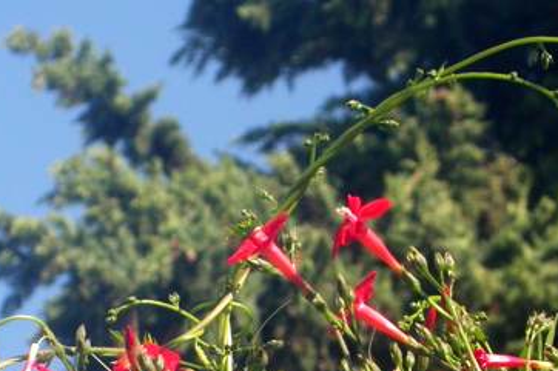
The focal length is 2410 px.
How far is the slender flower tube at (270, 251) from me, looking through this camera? Approximately 982 millimeters
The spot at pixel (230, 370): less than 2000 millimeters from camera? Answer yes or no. Yes
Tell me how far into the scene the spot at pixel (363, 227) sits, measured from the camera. Approximately 1020 millimeters
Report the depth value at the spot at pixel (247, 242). Approximately 978 millimeters
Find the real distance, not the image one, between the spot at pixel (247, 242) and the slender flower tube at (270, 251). Approximately 11 millimeters
